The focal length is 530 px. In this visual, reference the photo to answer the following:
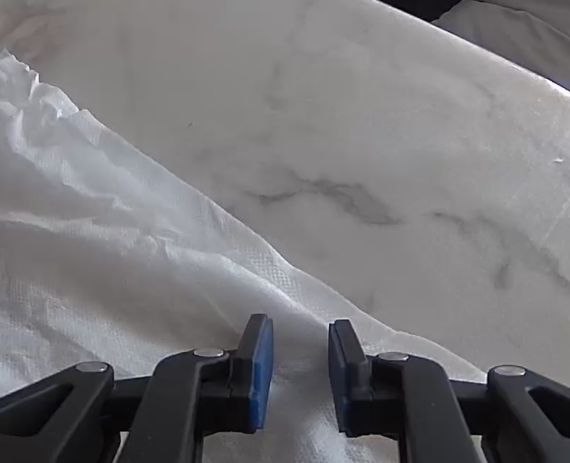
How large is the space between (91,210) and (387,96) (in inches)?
6.48

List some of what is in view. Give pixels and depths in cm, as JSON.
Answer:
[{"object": "marble counter", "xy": [367, 115], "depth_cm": 25.7}, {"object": "white bag", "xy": [66, 244], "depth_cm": 16.5}]

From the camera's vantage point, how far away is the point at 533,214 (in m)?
0.221

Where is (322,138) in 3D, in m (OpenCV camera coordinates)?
(0.017, -0.043, 0.244)

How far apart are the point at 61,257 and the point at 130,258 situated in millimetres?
25

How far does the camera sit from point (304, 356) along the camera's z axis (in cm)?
15.0

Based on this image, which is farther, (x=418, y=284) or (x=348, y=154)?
(x=348, y=154)

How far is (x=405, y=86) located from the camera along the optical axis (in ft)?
0.903

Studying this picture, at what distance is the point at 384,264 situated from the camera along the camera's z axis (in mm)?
200

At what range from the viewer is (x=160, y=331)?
15.4cm

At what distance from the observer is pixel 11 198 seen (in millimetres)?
191

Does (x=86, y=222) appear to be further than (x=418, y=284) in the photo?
No

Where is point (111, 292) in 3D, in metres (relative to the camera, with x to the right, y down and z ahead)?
(-0.053, 0.019, 0.158)

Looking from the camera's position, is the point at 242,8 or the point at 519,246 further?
the point at 242,8

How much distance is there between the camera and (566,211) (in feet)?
0.733

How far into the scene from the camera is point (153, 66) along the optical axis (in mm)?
274

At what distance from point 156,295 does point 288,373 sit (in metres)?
0.046

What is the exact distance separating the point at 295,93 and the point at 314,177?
0.061m
